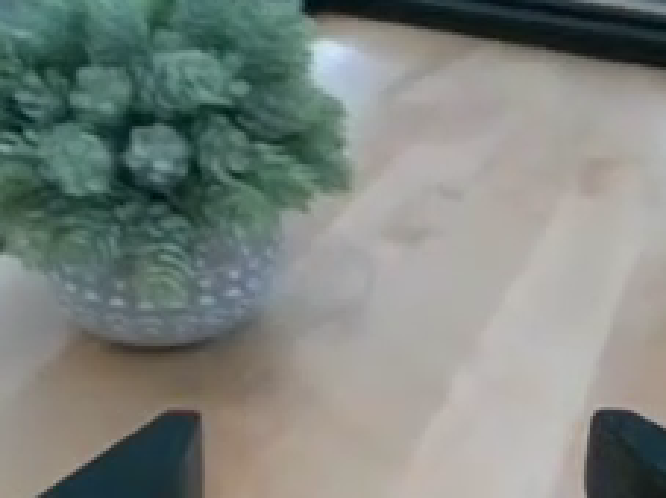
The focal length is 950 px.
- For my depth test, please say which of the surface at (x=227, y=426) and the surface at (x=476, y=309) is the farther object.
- The surface at (x=476, y=309) is the more distant one.
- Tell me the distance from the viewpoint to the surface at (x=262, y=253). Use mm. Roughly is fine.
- Somewhere near 355mm.
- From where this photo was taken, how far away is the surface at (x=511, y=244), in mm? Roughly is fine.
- About 450mm from the camera.
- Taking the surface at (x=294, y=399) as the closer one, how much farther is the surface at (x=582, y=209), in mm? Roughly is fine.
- Roughly 142mm.
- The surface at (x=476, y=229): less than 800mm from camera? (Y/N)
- Y.
